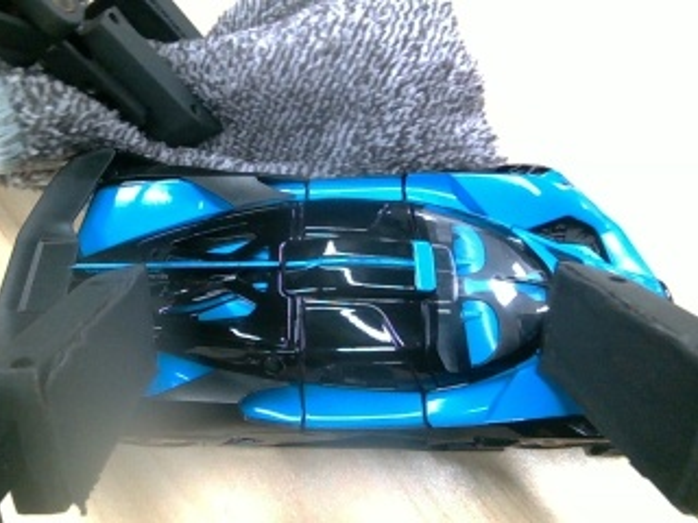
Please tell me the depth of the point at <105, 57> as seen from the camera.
10.3 centimetres.

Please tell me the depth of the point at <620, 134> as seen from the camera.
16.4 centimetres.

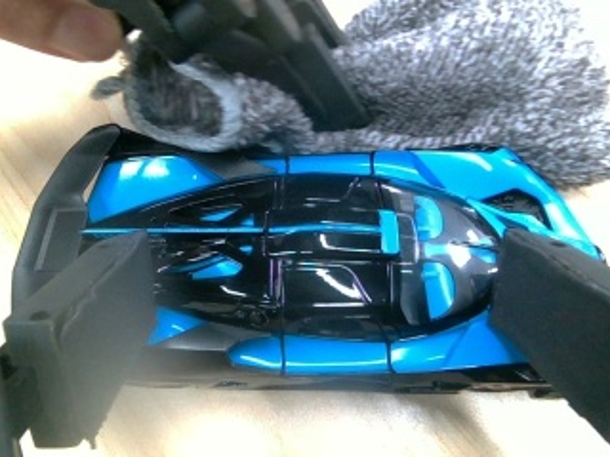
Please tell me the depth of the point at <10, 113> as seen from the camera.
16.3 centimetres.

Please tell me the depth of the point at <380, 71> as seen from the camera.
12.2 centimetres.

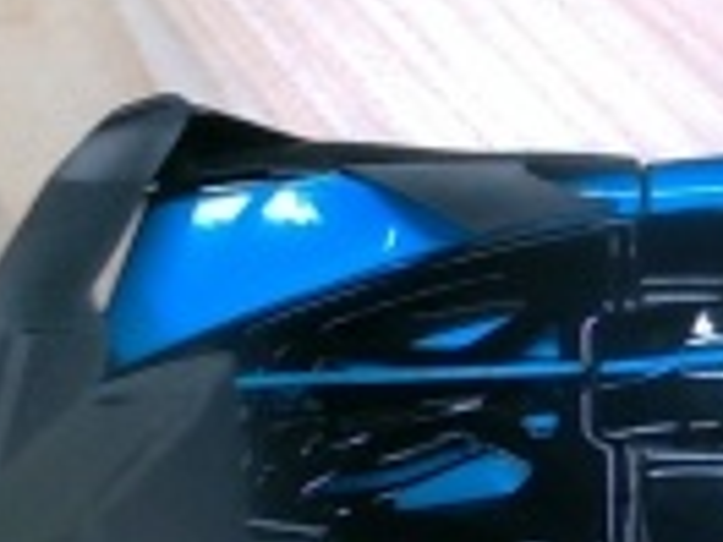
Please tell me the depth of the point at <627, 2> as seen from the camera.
16.9 centimetres.

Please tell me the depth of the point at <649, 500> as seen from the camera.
9.6 centimetres.

